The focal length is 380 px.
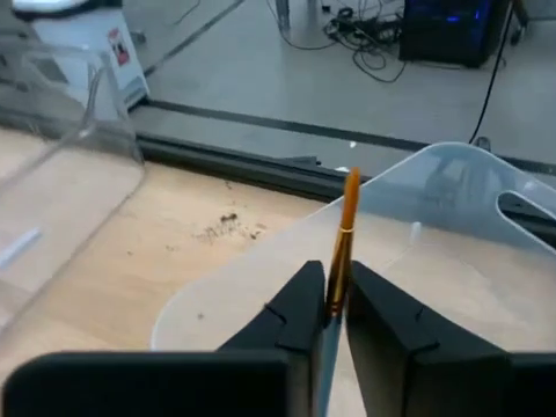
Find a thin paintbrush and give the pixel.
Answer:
[344, 226]

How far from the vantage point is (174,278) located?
274 mm

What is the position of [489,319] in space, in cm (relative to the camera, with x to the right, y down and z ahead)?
(12.7, 6.6, 21.8)

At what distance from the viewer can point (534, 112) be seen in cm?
161.7

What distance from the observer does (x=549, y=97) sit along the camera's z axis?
1678 mm

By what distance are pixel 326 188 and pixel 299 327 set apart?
9.26 inches

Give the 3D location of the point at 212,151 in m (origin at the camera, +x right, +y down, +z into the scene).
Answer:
(-0.058, -0.051, 0.341)

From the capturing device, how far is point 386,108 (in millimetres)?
1790

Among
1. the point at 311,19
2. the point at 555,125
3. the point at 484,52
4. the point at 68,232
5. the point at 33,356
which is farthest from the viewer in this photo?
the point at 311,19

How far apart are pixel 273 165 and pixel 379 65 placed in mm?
1990

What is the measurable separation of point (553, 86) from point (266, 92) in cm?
140.9

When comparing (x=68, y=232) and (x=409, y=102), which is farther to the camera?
(x=409, y=102)

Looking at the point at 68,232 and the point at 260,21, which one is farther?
the point at 260,21

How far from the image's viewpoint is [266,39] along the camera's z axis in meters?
2.486

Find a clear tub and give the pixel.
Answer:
(467, 250)

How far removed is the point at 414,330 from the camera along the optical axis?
64 millimetres

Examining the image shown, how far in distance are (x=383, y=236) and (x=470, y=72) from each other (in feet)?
6.635

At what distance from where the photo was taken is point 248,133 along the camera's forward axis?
179.8 centimetres

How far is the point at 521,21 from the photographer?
6.561 ft
